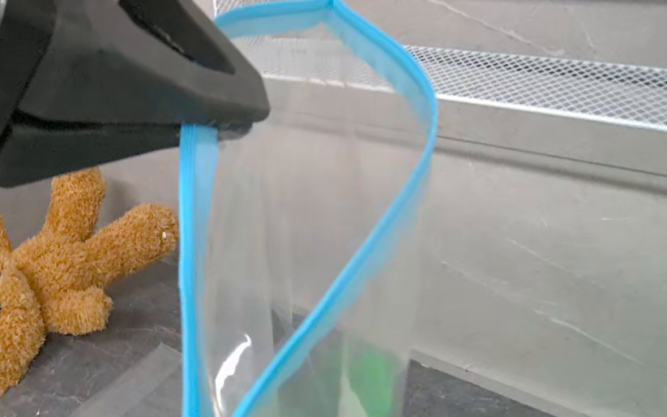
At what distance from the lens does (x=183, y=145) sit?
12.2 cm

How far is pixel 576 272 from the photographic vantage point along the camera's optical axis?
0.58m

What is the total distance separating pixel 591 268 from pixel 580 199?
0.203 ft

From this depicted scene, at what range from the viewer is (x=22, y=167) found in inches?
3.85

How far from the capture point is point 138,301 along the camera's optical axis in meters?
0.67

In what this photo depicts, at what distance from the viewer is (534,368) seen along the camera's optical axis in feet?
2.06

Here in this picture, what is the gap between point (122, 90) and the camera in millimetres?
97

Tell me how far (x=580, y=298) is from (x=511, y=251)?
7.0 cm

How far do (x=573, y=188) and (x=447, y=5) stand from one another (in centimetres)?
18.8

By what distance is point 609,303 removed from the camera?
1.901ft

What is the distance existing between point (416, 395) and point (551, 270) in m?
0.17

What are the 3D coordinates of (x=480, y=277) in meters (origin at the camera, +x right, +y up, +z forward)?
(0.141, -0.070, 0.620)

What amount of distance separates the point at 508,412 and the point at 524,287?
11.6 centimetres

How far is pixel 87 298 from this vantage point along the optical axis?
546mm

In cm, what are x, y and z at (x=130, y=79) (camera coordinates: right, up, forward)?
(-3.7, 2.2, 9.6)

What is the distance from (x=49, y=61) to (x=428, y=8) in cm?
51.7

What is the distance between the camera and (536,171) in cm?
56.7

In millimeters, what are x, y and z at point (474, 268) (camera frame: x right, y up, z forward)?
(135, -61, 619)
